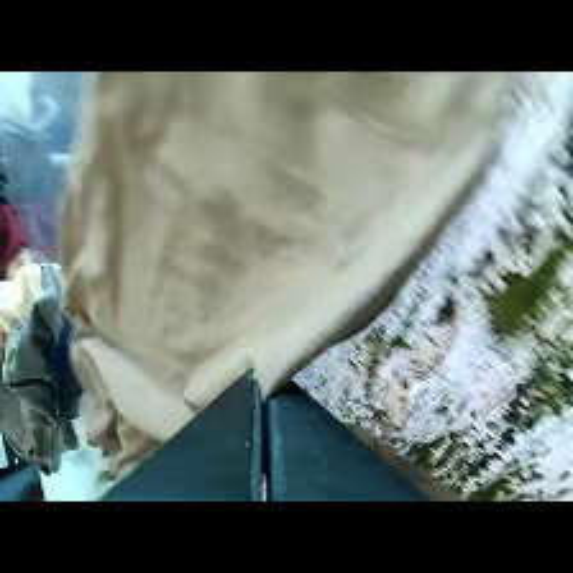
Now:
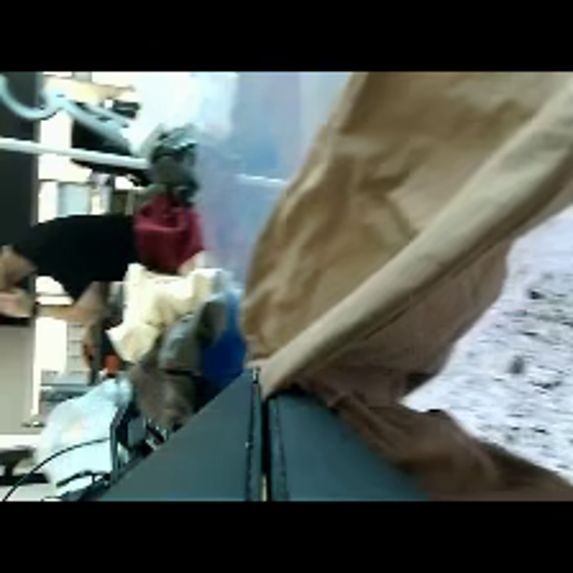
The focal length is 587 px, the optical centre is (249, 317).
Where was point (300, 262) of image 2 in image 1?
[100, 241]
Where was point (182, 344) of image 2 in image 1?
[20, 352]
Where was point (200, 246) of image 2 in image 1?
[22, 243]
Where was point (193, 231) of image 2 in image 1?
[10, 228]
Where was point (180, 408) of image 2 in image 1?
[41, 418]
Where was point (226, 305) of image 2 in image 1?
[57, 301]
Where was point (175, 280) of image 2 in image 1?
[5, 285]
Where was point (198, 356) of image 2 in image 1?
[42, 361]
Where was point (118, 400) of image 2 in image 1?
out of view
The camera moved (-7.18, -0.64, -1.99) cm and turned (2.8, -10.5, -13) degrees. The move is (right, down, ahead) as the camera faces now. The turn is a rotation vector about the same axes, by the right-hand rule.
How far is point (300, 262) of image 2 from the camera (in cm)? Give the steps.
Match in image 1: (100, 241)
Lens distortion: small
Without the rotation = (100, 241) rotated by (-2.8, 10.5, 13) degrees = (227, 253)
Parallax in x = 227 - 300 = -73 px
Pixels from centre = 227 - 249 = -22 px
Depth = (focal length * move right - pixels from centre * move ahead) / parallax = (587 * (-7.18) - (-22) * (-1.99)) / (-73) = (-4214.66 - 43.78) / (-73) = -4258.44 / (-73) = 58.3 cm
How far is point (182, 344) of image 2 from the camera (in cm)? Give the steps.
Match in image 1: (20, 352)
Lens distortion: small
Without the rotation = (20, 352) rotated by (-2.8, 10.5, 13) degrees = (131, 340)
Parallax in x = 131 - 182 = -51 px
Pixels from centre = 131 - 249 = -118 px
Depth = (focal length * move right - pixels from centre * move ahead) / parallax = (587 * (-7.18) - (-118) * (-1.99)) / (-51) = (-4214.66 - 234.82) / (-51) = -4449.48 / (-51) = 87.2 cm
